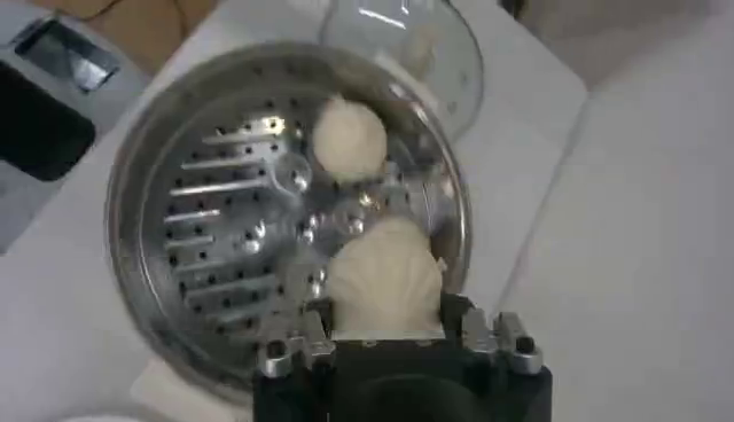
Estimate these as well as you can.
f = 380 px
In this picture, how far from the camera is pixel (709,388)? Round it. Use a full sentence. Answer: Seen from the camera, pixel (709,388) lies at a depth of 31 centimeters.
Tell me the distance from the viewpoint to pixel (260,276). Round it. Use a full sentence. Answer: From where the picture was taken, pixel (260,276) is about 35 centimeters away.
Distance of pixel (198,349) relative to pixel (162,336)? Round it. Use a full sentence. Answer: The vector from pixel (162,336) to pixel (198,349) has a length of 5 centimeters.
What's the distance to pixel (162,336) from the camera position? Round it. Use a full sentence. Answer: In camera coordinates, pixel (162,336) has a depth of 27 centimeters.
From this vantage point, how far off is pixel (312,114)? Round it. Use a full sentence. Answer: Judging by eye, pixel (312,114) is 39 centimeters from the camera.
